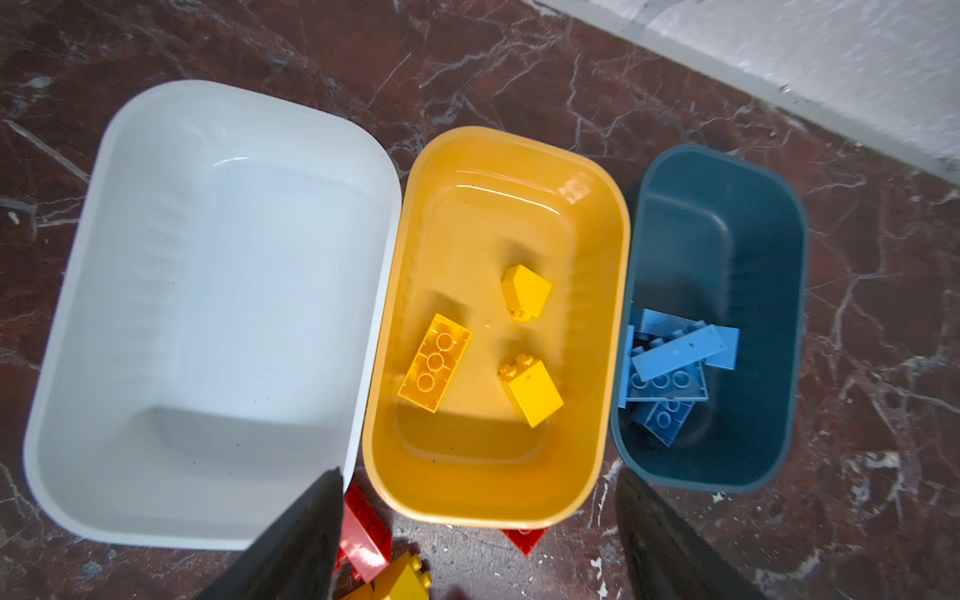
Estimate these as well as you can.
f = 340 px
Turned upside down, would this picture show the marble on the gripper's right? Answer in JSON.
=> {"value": "yes"}
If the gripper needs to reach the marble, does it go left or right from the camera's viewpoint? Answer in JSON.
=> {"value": "left"}
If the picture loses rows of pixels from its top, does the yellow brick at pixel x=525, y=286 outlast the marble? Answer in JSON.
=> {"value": "yes"}
